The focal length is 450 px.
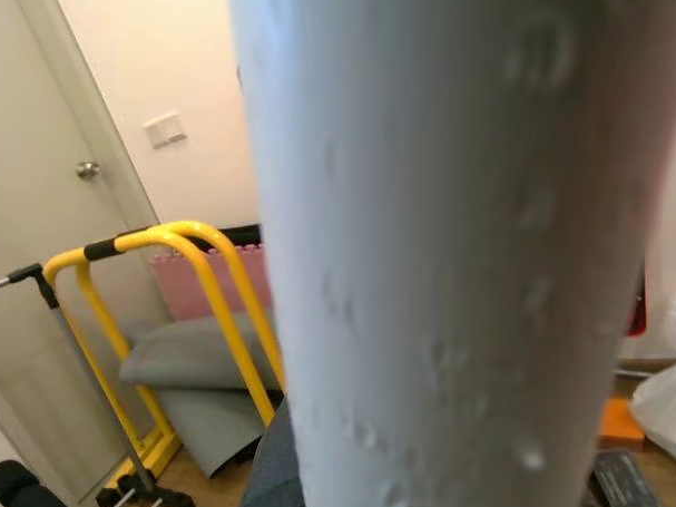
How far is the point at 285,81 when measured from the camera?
0.210 feet

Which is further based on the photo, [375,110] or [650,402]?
[650,402]

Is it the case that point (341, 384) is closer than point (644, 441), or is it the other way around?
point (341, 384)

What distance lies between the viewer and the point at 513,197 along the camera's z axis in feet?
0.196

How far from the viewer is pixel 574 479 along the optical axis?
0.193ft

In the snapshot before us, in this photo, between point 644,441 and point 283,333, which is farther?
point 644,441

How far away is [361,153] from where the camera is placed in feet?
0.200

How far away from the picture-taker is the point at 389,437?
0.052 meters

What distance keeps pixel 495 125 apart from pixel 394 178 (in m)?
0.014

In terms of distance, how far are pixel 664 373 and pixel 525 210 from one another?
45.38 inches

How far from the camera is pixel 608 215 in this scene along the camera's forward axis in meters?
0.063

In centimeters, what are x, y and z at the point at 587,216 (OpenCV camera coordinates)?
(3.5, -0.5, 6.2)

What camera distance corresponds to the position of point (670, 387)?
94.3 centimetres

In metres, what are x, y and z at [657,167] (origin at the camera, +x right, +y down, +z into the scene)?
(0.047, -0.013, 0.066)

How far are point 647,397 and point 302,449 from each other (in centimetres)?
117.4

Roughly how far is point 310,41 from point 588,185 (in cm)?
4.3

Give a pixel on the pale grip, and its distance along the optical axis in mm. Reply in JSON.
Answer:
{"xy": [431, 256], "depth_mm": 49}

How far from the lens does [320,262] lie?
5.4 cm
